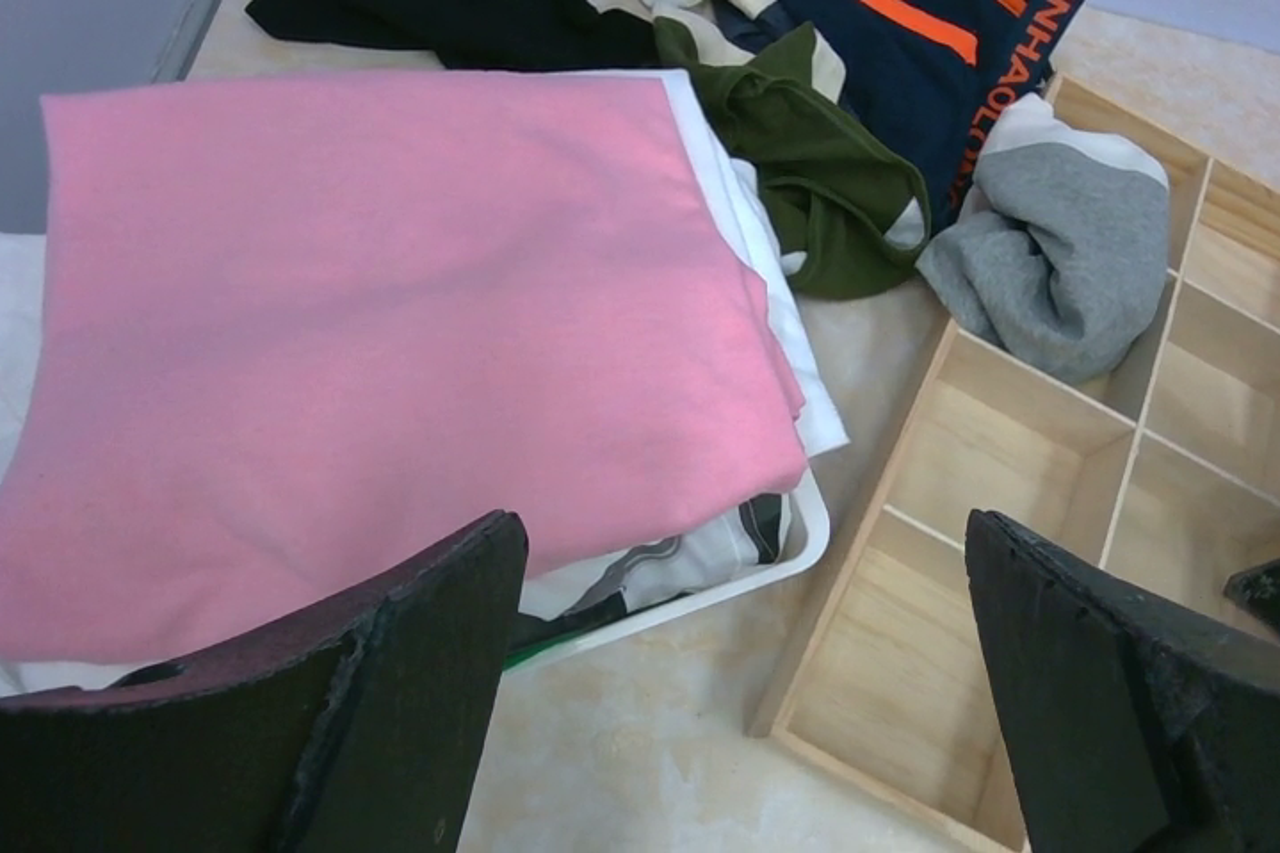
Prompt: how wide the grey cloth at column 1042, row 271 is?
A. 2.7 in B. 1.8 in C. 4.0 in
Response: C. 4.0 in

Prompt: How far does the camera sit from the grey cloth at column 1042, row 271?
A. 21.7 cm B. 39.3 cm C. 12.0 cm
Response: B. 39.3 cm

